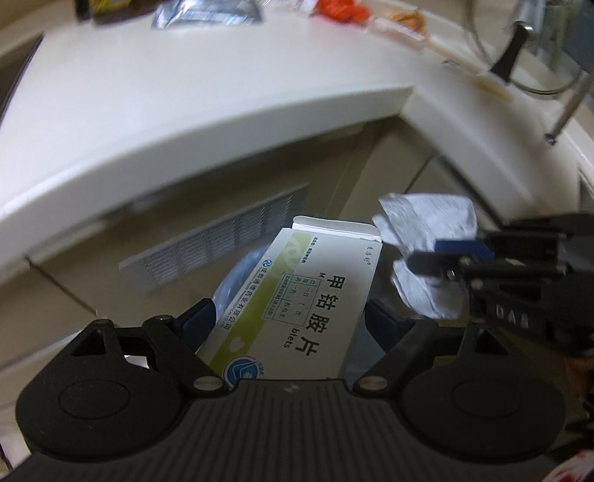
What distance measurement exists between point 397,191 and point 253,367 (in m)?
0.298

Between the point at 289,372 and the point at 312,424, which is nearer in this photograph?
the point at 312,424

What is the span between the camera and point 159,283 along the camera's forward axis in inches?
11.75

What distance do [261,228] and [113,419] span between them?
309 mm

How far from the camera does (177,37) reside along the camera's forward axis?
0.216m

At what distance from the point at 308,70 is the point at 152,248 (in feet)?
0.703

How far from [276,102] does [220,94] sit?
0.039m

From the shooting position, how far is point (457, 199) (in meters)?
0.196

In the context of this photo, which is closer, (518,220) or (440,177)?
(518,220)

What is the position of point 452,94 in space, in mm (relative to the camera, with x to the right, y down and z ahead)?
(181, -168, 256)

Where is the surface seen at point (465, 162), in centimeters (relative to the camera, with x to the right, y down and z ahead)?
(16.0, -7.3, 22.5)

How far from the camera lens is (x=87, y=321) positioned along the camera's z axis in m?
0.255

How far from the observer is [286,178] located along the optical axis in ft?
0.940

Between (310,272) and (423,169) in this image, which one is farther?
(423,169)

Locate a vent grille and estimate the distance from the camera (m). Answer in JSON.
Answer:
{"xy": [222, 237], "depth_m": 0.306}

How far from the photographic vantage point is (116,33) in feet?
0.729

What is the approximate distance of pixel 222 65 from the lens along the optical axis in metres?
0.188

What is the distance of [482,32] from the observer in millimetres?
474
